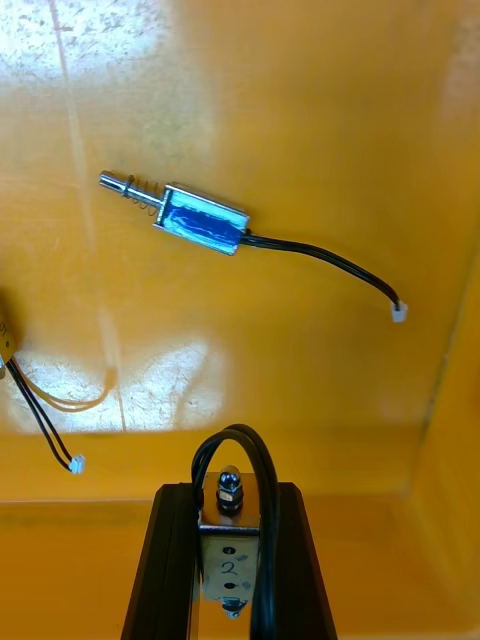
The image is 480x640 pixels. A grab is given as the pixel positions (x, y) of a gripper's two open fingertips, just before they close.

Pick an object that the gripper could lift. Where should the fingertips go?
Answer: [[221, 300], [287, 154]]

